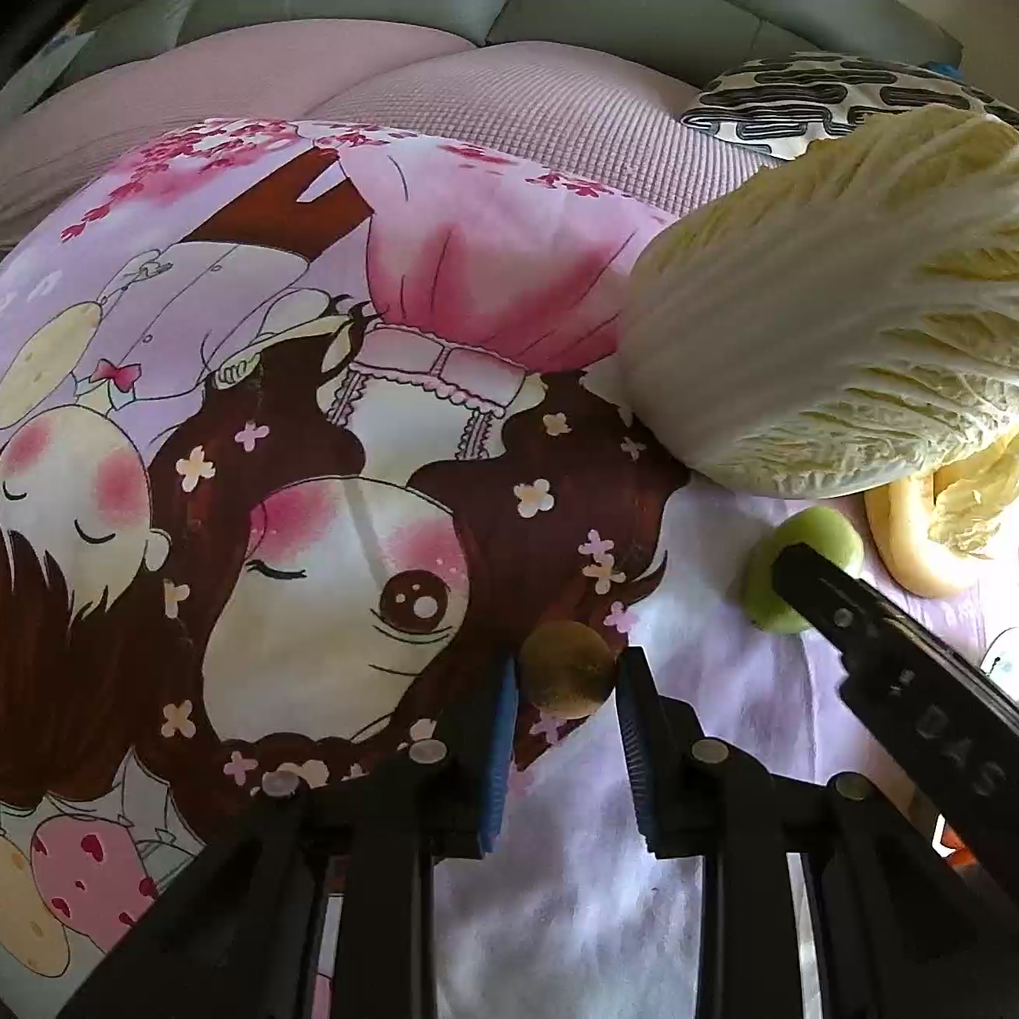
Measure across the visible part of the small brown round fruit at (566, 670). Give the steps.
Actual size ≈ 2.5 cm
Edges: (566, 621), (566, 718)
Size in pixels = 718 - 621 = 97 px
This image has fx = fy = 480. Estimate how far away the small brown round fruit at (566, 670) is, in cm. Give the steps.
Distance = focal length * actual size / size in pixels = 480 * 2.5 / 97 = 12.4 cm
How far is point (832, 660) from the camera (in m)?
0.167
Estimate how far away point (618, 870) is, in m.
0.121
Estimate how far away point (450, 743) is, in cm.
8.6
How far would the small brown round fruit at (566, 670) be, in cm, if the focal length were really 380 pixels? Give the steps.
Distance = focal length * actual size / size in pixels = 380 * 2.5 / 97 = 9.8 cm
